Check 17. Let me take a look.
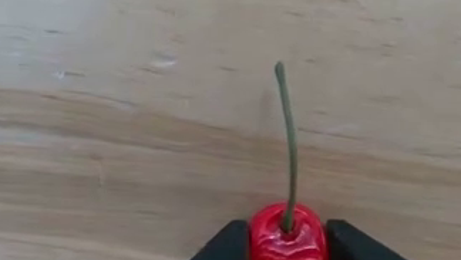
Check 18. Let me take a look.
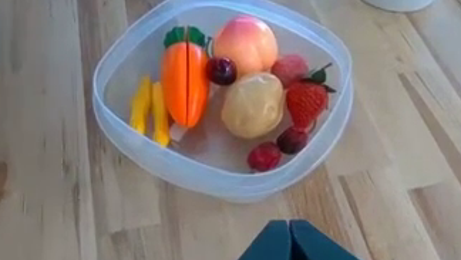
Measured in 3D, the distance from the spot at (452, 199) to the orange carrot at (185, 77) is 8.8 inches.
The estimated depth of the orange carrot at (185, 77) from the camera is 13.8 inches.
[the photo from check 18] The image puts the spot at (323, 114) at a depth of 14.4 inches.
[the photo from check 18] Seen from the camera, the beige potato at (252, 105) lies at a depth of 13.3 inches.
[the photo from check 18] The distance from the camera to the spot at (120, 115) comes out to 14.7 inches.
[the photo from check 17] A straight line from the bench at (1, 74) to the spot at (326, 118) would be 2.9 inches long.
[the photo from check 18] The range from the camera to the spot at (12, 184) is 13.0 inches.
